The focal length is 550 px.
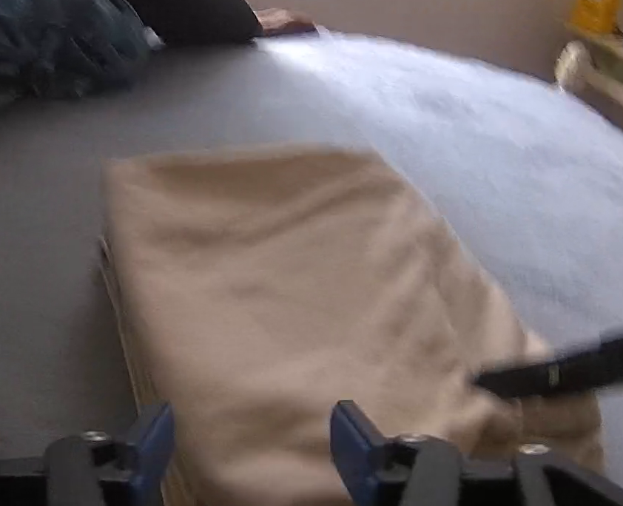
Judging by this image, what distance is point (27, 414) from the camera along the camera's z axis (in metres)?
0.22

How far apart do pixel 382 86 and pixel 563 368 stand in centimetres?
65.9

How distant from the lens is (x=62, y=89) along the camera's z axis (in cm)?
51.9

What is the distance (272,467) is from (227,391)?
3.1 centimetres

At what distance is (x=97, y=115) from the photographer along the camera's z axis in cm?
49.4

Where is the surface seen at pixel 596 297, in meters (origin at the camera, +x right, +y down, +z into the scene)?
(0.251, 0.035, 0.436)

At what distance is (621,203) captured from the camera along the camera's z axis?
0.67 meters

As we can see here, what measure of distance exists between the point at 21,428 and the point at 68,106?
0.38 meters

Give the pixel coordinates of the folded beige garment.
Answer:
[306,295]

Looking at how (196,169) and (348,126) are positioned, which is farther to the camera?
(348,126)

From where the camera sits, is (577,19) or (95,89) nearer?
(95,89)

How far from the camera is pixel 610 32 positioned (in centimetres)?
173.5

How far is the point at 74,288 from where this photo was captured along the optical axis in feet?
0.96

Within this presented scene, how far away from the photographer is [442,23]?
5.961 feet

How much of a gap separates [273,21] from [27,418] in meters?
0.91

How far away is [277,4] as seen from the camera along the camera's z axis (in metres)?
1.70

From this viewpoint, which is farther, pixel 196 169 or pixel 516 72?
pixel 516 72

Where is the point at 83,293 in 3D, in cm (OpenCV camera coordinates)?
(-12.7, 2.2, 29.0)
